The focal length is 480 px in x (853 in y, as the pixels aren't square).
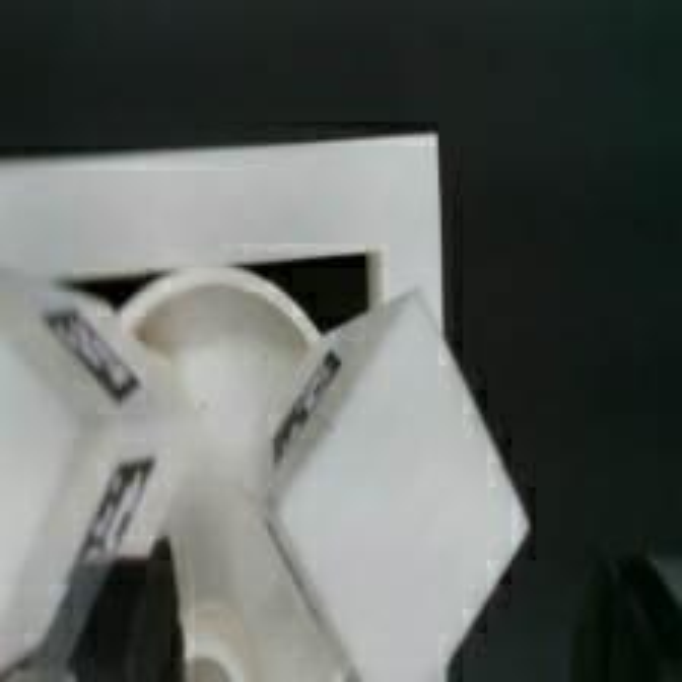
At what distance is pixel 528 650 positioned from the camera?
20.1cm

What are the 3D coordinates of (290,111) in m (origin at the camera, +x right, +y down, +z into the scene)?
(-0.021, -0.047, 0.180)

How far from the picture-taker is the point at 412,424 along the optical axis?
3.49 inches

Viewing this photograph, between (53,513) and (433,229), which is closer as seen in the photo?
(53,513)

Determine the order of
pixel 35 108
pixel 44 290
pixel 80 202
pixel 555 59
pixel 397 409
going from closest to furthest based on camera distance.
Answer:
1. pixel 397 409
2. pixel 44 290
3. pixel 80 202
4. pixel 35 108
5. pixel 555 59

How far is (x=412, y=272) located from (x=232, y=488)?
7.8 cm

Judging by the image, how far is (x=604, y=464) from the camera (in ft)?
0.661

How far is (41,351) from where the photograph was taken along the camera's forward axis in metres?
0.095

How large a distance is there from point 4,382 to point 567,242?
188 mm

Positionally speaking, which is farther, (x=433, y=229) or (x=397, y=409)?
(x=433, y=229)

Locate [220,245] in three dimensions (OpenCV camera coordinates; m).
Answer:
(-0.039, -0.016, 0.149)

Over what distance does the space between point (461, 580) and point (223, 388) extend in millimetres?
106

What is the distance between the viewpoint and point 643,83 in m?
0.197

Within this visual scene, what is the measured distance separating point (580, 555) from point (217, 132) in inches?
6.86

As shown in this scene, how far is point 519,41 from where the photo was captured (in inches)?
7.46

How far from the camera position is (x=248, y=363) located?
0.571 ft

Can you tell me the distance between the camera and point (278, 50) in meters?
0.178

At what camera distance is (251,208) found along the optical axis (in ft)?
0.492

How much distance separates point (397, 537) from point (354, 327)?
0.034 m

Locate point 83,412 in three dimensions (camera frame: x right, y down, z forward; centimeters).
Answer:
(-5.1, 0.8, 9.3)

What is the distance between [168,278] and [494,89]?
0.420 ft

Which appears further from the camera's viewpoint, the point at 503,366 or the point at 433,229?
the point at 503,366

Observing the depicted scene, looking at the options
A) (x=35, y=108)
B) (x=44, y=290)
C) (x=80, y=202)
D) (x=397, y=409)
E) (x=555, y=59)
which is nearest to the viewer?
(x=397, y=409)
